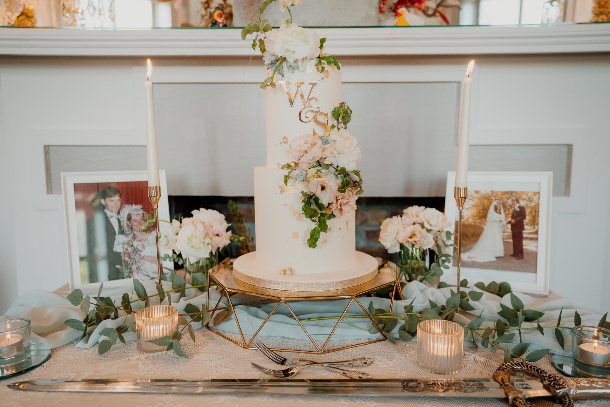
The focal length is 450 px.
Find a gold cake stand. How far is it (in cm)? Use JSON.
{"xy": [287, 299], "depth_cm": 80.1}
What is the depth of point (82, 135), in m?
1.292
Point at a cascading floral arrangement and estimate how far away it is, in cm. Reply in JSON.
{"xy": [326, 173], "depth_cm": 79.8}
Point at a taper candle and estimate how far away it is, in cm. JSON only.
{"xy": [151, 132], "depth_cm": 88.1}
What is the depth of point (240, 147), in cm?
131.4
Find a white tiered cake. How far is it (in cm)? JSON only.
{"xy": [288, 197], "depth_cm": 86.9}
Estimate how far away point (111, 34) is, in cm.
117.3
